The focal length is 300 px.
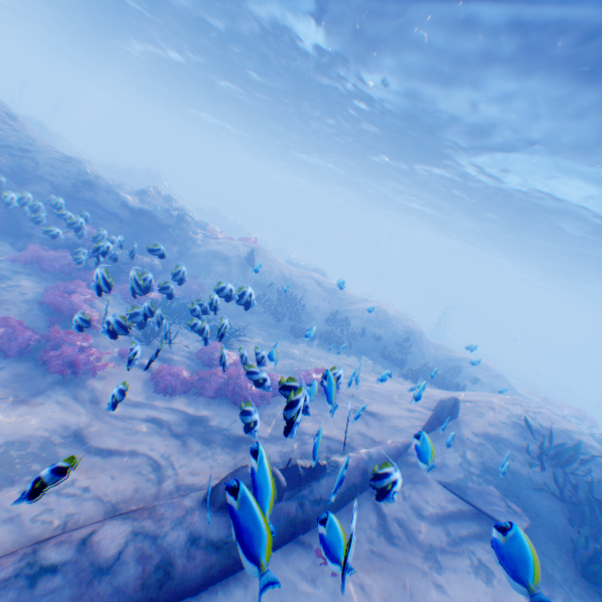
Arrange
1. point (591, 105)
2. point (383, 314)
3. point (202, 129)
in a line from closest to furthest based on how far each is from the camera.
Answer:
point (591, 105)
point (383, 314)
point (202, 129)

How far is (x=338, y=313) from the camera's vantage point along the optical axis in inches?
683

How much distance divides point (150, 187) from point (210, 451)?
49.5ft

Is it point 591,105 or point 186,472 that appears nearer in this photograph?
point 186,472

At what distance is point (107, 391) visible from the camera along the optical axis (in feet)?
24.5

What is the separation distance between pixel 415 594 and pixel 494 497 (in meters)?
3.05

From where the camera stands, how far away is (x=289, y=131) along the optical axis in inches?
1070

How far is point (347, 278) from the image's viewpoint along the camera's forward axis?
58.2 meters

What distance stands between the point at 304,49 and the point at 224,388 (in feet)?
49.3

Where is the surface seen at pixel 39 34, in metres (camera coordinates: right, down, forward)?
(-28.26, -28.77, 32.47)

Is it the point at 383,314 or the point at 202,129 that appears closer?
the point at 383,314

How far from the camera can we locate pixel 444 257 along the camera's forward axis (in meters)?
74.1

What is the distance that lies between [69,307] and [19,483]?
512 cm

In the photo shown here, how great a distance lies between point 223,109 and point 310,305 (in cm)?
2431

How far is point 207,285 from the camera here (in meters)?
15.8

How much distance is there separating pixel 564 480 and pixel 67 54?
2208 inches

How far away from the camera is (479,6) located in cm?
815

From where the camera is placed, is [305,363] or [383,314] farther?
[383,314]

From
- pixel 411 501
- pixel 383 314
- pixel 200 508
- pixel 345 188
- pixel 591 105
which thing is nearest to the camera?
pixel 200 508

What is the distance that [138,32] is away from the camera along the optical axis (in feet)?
65.9

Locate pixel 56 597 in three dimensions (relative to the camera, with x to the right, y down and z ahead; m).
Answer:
(-2.99, 3.63, 3.69)

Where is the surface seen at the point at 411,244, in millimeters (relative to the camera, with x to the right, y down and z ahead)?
(28526, -14688, 77688)

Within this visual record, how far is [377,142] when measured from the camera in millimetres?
20703
